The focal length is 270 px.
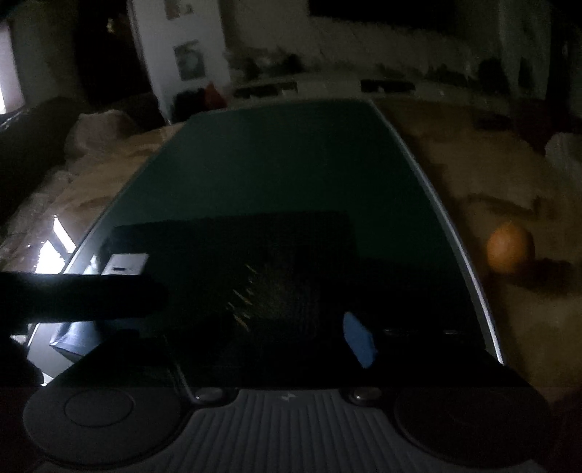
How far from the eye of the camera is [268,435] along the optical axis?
43 millimetres

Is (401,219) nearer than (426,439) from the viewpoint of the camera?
No

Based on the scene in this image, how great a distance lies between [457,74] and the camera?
1506 millimetres

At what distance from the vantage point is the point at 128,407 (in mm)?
46

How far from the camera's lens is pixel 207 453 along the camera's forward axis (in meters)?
0.037

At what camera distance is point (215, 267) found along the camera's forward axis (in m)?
0.191

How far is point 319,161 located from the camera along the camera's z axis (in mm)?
437

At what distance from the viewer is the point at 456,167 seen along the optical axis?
420mm

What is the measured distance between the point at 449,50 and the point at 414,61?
375 mm

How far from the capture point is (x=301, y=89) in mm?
1705

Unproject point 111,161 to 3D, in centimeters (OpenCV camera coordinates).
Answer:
(-53.7, -27.3, 66.2)

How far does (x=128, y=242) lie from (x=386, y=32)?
2266 mm

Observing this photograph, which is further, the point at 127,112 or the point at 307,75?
the point at 307,75

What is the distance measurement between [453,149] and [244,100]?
1.791 metres

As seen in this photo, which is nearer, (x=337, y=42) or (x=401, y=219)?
(x=401, y=219)

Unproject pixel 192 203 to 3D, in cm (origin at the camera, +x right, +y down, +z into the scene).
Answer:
(-14.5, -7.3, 39.2)

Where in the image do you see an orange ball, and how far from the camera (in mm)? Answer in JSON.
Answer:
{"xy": [509, 251], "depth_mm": 216}

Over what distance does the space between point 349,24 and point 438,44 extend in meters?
0.746
